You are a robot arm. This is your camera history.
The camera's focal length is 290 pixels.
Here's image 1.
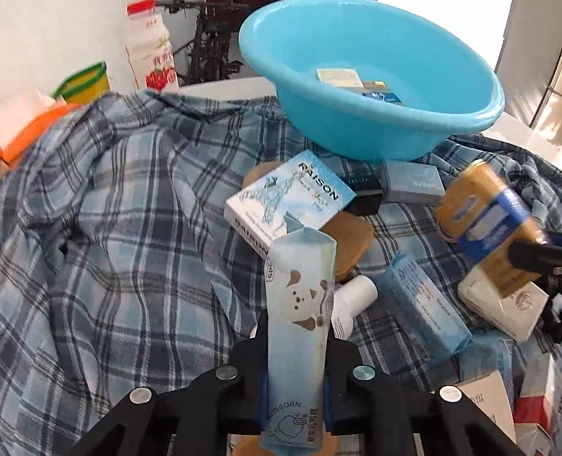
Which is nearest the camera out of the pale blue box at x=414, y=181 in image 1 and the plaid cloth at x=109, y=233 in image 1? The plaid cloth sits closer.
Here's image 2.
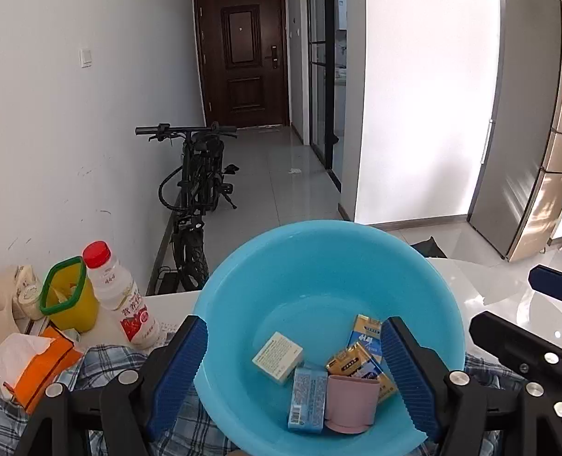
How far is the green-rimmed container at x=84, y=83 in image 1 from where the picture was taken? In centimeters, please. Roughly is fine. Its depth is about 34 centimeters.
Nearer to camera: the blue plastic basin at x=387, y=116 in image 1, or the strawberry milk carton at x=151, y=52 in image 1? the blue plastic basin
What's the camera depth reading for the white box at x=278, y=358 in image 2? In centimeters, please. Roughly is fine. Roughly 32 centimeters from the viewpoint.
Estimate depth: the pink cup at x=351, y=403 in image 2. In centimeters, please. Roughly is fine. Maybe 28 centimeters.
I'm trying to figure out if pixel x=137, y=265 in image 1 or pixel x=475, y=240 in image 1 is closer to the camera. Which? Pixel x=475, y=240 in image 1 is closest.
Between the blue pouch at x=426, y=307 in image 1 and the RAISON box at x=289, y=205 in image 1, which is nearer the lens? The blue pouch is the nearer one.
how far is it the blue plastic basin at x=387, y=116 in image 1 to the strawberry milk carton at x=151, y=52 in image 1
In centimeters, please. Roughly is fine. About 32 centimeters, straight-line.
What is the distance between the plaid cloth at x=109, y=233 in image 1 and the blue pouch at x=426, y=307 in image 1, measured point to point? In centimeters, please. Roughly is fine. About 24 centimeters.
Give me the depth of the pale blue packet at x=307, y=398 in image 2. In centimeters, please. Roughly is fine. 29 centimeters or so.
